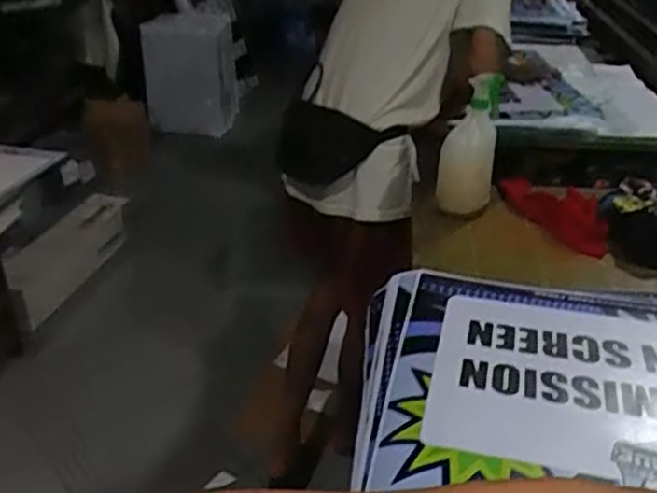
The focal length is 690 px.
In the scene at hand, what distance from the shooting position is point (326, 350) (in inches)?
78.79

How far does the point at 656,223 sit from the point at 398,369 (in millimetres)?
541

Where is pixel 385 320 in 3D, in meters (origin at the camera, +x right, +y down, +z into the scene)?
(0.080, 0.103, 0.958)

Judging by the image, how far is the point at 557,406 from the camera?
77.2 cm

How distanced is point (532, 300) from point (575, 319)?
64 mm

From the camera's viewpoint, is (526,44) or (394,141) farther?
(526,44)

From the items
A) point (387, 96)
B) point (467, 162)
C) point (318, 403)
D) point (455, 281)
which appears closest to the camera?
point (455, 281)

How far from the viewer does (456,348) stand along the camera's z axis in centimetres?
85.8

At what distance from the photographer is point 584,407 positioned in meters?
0.770

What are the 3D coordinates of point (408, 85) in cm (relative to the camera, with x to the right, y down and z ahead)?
(15.5, -31.1, 133.2)

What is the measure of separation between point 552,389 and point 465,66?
0.740 meters

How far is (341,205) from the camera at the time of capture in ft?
4.519

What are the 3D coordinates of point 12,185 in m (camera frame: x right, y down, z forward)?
(-0.914, -0.177, 2.041)

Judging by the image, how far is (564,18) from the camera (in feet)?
7.634

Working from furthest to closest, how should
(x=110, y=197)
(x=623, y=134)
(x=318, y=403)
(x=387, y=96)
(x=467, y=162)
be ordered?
(x=110, y=197) → (x=318, y=403) → (x=623, y=134) → (x=387, y=96) → (x=467, y=162)

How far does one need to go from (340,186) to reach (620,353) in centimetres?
69.3

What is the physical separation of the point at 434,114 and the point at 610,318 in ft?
1.961

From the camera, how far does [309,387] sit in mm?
2110

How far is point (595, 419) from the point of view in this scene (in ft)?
2.473

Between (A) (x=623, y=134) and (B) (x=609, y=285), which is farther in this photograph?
(A) (x=623, y=134)

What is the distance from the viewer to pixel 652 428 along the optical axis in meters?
0.744

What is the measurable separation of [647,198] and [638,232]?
0.304 feet

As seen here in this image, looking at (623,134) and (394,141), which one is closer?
(394,141)
